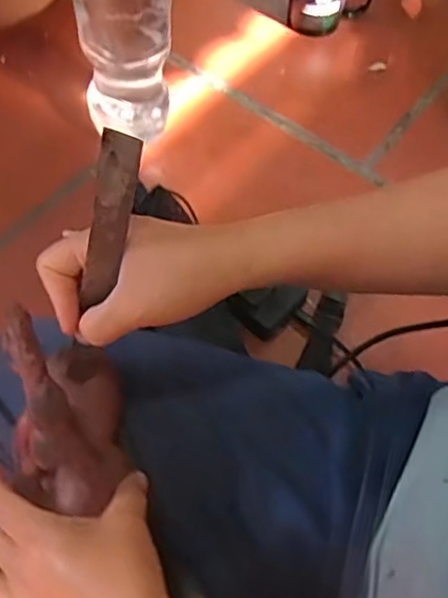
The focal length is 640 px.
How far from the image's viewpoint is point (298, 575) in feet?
1.396

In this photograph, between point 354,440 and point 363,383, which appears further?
point 363,383

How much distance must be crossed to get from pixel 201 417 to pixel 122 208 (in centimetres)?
18.3

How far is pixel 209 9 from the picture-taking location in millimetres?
936

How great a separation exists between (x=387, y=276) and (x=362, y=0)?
0.693 m

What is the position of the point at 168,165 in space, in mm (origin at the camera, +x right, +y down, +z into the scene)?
(-69, -167, 786)

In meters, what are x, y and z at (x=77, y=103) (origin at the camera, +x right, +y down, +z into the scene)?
(-0.195, -0.261, 0.833)

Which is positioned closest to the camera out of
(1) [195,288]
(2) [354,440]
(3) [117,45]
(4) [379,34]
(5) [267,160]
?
(1) [195,288]

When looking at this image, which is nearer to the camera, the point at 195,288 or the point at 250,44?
the point at 195,288

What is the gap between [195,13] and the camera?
0.942 metres

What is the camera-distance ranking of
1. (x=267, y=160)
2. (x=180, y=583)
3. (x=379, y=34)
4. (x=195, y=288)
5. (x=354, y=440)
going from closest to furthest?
(x=195, y=288) < (x=354, y=440) < (x=180, y=583) < (x=267, y=160) < (x=379, y=34)

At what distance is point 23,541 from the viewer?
1.210 ft

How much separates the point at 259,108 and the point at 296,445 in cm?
53.6

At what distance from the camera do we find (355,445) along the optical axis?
44.0 cm

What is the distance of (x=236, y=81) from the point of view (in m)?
0.895

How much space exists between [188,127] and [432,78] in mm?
359

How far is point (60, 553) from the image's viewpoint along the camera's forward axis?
35.7cm

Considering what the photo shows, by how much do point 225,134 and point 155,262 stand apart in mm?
504

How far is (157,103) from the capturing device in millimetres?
794

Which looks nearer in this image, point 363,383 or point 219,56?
point 363,383

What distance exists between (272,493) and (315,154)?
19.40 inches

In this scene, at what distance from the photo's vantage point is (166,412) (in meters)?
0.456

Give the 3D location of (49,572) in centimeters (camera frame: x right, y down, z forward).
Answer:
(-9.4, 14.6, 35.6)
